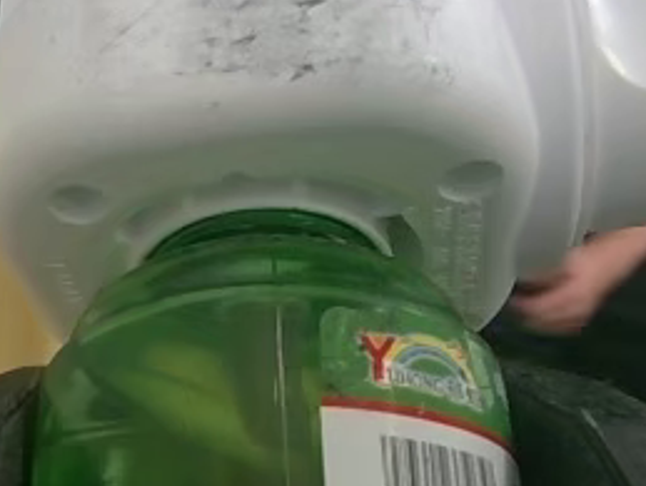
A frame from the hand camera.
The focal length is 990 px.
Q: Compute the norm of the vector from the spot at (145, 424) to the spot at (567, 115). Report lengths in inches. Answer in a sentence.
A: The spot at (145, 424) and the spot at (567, 115) are 2.1 inches apart.
Q: How far is the spot at (515, 61) beyond the spot at (604, 412) as seen from the camera (inches)? Answer in a sentence.
A: Relative to the camera, the spot at (515, 61) is deeper than the spot at (604, 412) by 0.8 inches.
Q: If you stretched a string from the spot at (48, 233) straight to the spot at (200, 213), how long would it be (inches)? Reply in plain English.
A: Straight-line distance, the spot at (48, 233) to the spot at (200, 213): 0.6 inches.
